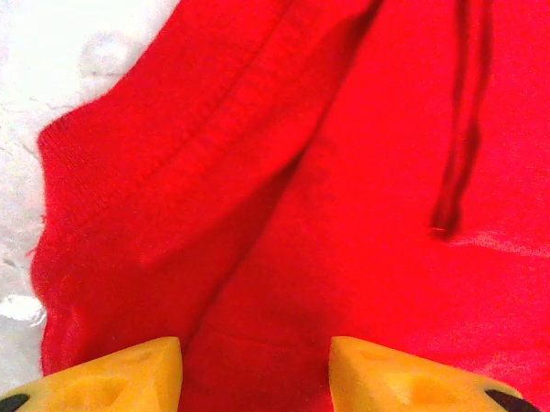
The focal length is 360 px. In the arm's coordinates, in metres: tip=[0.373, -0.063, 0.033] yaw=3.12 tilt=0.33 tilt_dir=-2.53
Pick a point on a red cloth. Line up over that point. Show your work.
Red cloth: pixel (242, 196)
Where the gripper would land: (252, 349)
Offset right in the picture ≈ -0.002 m
Offset up in the picture ≈ 0.041 m
Picture right, in the arm's axes = (cos(yaw), sin(yaw)) = (cos(3.12), sin(3.12)) = (-1.000, 0.022)
Picture up, in the arm's axes = (-sin(yaw), cos(yaw)) = (-0.022, -1.000)
Move = offset right * picture right + offset up * picture up = -0.002 * (-1.000, 0.022) + 0.041 * (-0.022, -1.000) = (0.001, -0.041) m
Goal = tip + move = (0.373, -0.063) + (0.001, -0.041) = (0.374, -0.104) m
Distance to move = sqrt(0.001^2 + (-0.041)^2) = 0.041 m
Lined up already (within 0.02 m)? 0.041 >= 0.02, so no
